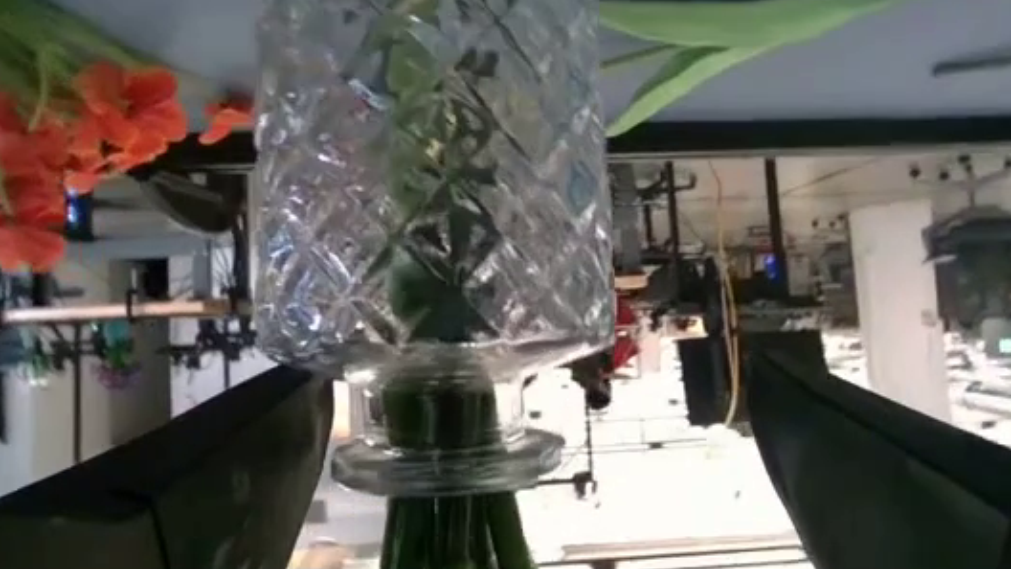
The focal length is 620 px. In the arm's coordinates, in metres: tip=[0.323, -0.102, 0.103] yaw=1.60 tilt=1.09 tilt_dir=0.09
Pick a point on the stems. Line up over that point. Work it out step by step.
Stems: at (439, 554)
Where the gripper would land: above the picture
Error right in the picture: about -0.019 m
Error up in the picture: about 0.019 m (measured in the arm's xy plane; from this camera angle, the point appears below the landing spot)
Picture right, in the arm's axes = (cos(yaw), sin(yaw)) = (cos(1.60), sin(1.60)) = (-0.029, 1.000)
Picture up, in the arm's axes = (-sin(yaw), cos(yaw)) = (-1.000, -0.029)
Move = error right * picture right + error up * picture up = -0.019 * (-0.029, 1.000) + 0.019 * (-1.000, -0.029) = (-0.018, -0.020) m
Target = tip + move = (0.323, -0.102) + (-0.018, -0.020) = (0.305, -0.122) m
Distance to move = sqrt((-0.018)^2 + (-0.020)^2) = 0.027 m
Lined up before the move (within 0.02 m)? 0.027 >= 0.02, so no
